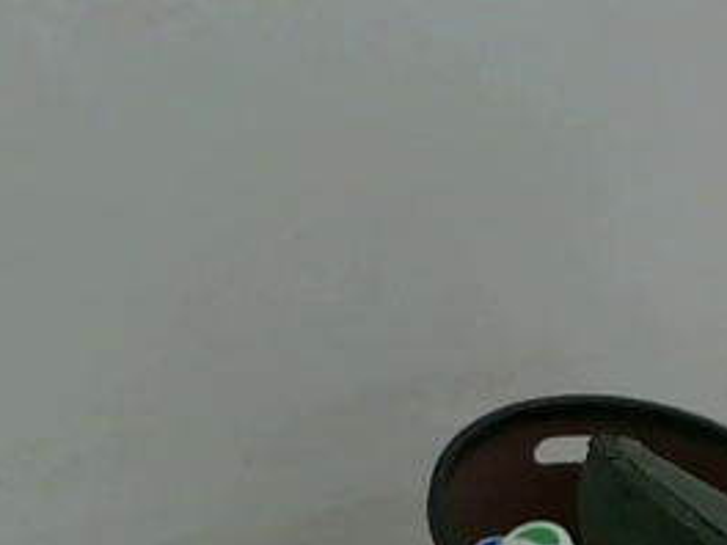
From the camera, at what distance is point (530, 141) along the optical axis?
646 millimetres

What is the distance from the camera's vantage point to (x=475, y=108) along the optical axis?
62.2cm

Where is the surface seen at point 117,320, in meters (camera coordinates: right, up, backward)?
(-0.136, -0.027, -0.588)

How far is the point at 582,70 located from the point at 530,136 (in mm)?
48

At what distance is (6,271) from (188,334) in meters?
0.11

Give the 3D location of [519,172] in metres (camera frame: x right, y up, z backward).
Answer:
(0.092, 0.059, -0.652)

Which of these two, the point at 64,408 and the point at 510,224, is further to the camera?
the point at 510,224

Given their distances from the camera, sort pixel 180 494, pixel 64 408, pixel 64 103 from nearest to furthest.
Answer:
pixel 64 103 < pixel 64 408 < pixel 180 494

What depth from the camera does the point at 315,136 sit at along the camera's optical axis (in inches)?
23.21

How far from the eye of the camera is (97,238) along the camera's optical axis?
1.848 feet

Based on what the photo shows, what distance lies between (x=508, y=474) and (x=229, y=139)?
238 mm

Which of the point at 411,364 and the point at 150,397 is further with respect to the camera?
the point at 411,364

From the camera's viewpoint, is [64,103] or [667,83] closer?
[64,103]

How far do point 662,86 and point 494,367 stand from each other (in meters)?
0.20

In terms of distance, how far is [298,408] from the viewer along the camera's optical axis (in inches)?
26.01

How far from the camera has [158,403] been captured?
620mm

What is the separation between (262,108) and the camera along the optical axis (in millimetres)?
571

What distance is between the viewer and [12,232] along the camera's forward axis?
1.787ft

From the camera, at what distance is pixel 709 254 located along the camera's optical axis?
74.2cm

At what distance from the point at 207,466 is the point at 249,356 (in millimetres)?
78

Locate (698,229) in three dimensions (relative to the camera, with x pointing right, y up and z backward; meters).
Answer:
(0.221, 0.028, -0.729)

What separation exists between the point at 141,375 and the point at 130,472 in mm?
66

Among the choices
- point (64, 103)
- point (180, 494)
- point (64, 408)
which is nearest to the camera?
point (64, 103)
